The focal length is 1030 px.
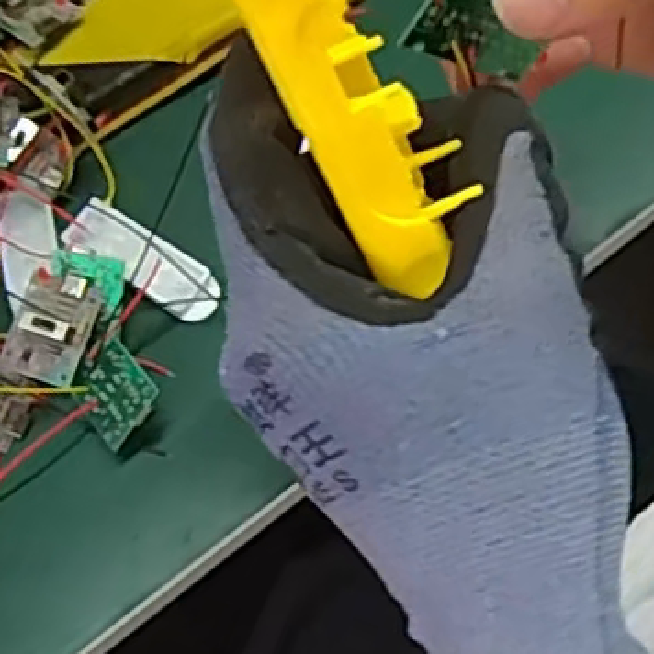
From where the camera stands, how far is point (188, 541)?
1.100 feet

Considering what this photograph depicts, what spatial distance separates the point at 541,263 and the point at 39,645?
0.21 meters

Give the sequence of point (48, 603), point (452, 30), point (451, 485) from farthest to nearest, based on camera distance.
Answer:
point (48, 603) > point (452, 30) > point (451, 485)

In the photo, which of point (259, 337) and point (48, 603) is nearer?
point (259, 337)

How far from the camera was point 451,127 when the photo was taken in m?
0.24

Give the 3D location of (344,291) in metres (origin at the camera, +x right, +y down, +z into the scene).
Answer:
(0.004, -0.007, 0.210)

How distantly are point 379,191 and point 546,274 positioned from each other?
0.04 metres

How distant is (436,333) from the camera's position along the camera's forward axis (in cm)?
20.3

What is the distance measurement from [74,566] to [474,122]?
0.20 metres

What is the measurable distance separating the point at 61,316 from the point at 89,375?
0.072 feet

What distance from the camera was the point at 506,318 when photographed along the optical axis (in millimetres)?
202

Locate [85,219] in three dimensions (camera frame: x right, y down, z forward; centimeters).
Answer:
(-8.4, -3.7, 36.7)

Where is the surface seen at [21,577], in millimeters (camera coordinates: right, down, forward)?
(-98, 81, 330)

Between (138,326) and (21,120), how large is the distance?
0.275 feet

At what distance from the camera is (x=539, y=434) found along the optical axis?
0.651ft

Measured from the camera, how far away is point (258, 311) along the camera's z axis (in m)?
0.21

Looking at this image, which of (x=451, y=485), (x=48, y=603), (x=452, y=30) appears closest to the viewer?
(x=451, y=485)

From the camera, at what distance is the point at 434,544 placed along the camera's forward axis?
0.20m

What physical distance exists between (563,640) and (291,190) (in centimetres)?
10.6

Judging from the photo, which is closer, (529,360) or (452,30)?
(529,360)

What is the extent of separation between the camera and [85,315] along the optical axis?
1.156ft

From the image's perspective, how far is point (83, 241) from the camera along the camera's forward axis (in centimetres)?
36.9

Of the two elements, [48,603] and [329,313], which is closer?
[329,313]
